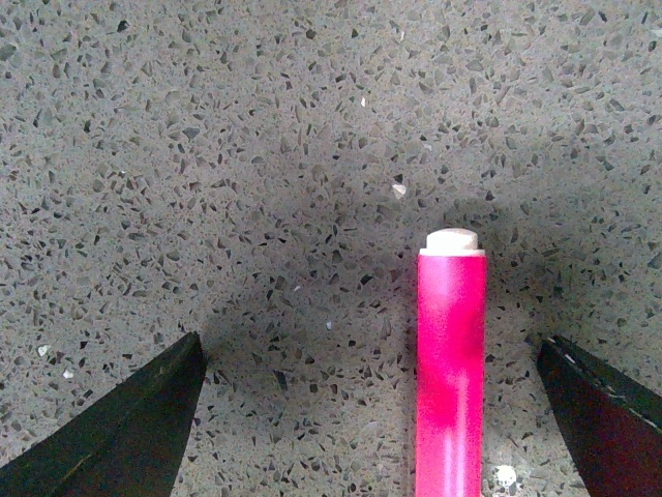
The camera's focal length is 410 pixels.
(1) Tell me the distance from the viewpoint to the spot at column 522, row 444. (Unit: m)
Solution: 0.10
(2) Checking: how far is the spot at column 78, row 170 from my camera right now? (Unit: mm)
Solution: 104
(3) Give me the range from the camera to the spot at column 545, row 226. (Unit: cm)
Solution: 10
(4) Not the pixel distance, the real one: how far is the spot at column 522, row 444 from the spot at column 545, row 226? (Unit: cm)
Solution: 5
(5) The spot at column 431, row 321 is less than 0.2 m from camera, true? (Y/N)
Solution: Y
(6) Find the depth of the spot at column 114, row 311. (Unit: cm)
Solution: 10
